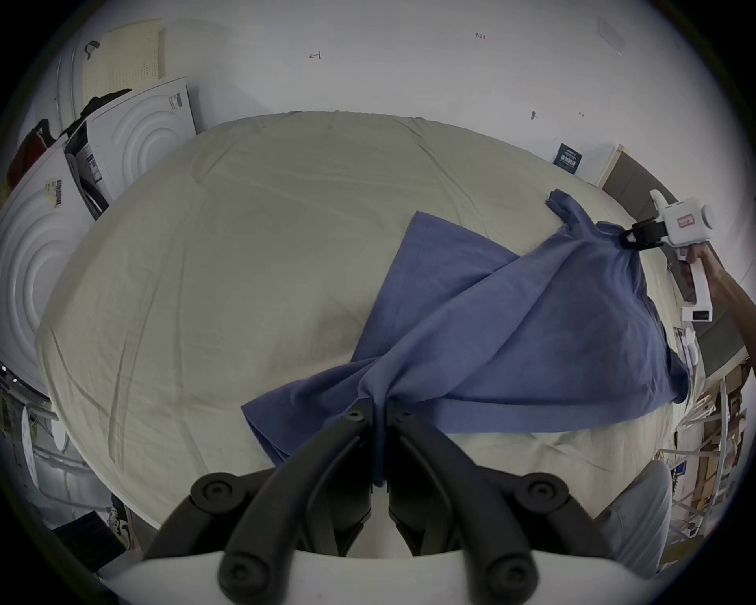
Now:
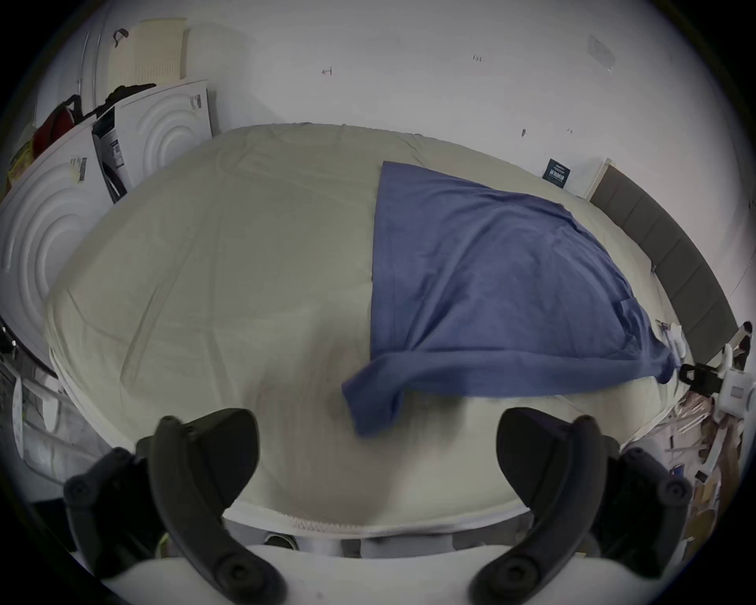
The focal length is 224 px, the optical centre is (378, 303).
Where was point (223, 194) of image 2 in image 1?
[191, 211]
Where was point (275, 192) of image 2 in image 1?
[248, 206]
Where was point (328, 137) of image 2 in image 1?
[318, 127]
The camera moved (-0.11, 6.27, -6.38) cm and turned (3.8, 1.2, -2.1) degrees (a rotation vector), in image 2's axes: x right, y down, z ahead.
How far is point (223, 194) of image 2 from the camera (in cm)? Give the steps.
Match in image 1: (191, 211)
Lens distortion: too large to triangulate
Depth by eye ≈ 29.9 cm
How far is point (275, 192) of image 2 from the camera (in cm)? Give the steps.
Match in image 1: (248, 206)
Lens distortion: too large to triangulate
Depth by eye ≈ 30.8 cm
